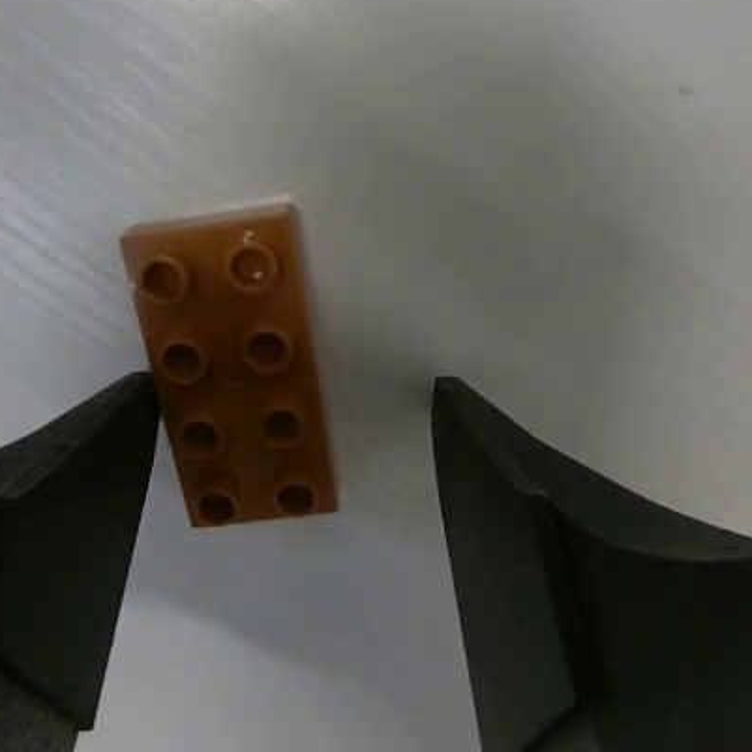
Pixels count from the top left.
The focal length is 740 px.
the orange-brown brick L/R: left
